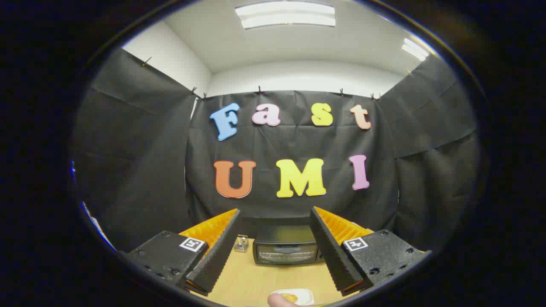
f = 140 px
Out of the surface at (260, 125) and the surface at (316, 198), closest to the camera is the surface at (316, 198).
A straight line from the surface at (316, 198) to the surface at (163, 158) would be 1097 mm long.
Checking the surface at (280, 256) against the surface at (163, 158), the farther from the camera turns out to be the surface at (163, 158).
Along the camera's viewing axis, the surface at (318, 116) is 1073 mm out.
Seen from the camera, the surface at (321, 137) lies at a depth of 1028 mm.
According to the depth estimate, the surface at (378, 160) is 929 mm from the camera.
